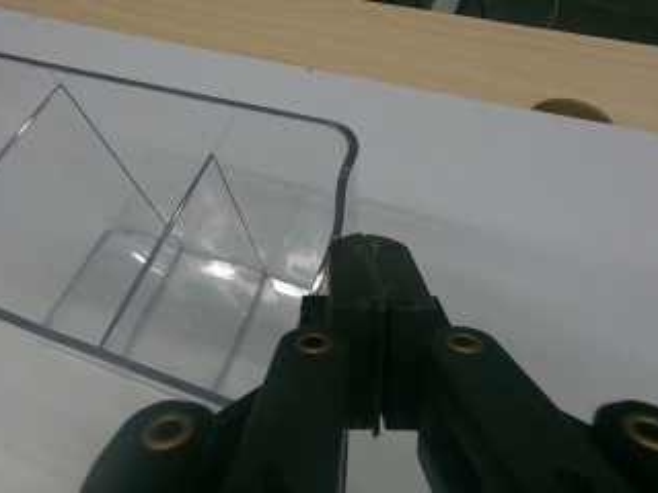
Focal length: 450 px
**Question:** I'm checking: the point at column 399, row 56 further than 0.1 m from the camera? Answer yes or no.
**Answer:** Yes.

